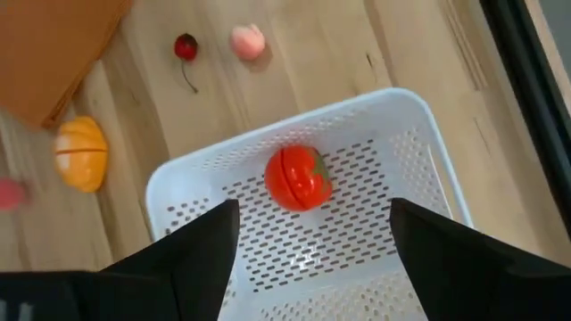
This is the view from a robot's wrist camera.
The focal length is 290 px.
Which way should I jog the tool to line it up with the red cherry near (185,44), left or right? left
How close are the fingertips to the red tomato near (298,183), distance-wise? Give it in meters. 0.109 m
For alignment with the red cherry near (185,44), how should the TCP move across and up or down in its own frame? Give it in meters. left: 0.110 m, then up: 0.064 m
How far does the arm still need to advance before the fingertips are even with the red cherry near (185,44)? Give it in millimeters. 194 mm
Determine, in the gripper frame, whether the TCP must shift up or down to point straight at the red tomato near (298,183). down
